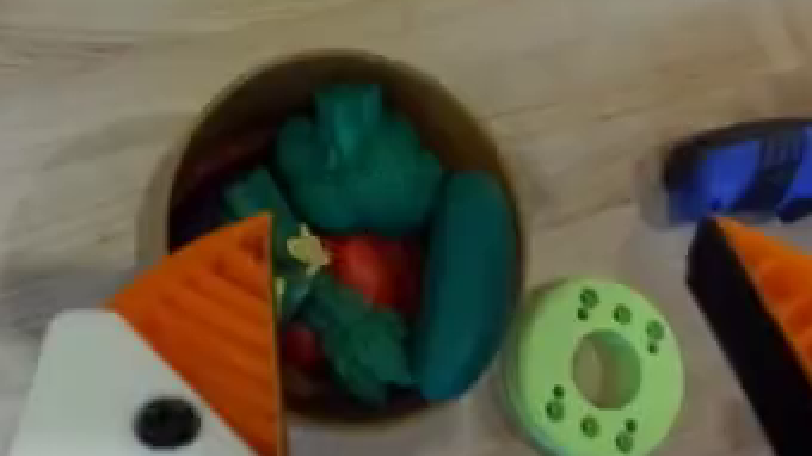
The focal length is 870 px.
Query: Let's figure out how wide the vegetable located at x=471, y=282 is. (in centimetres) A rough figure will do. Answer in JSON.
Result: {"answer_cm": 3}
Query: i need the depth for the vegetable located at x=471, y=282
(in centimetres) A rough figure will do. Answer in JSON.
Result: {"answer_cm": 31}
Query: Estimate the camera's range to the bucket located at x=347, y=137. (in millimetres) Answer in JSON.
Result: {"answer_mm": 319}
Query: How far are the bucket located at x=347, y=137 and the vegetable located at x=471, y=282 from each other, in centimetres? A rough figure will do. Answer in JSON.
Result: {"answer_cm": 7}
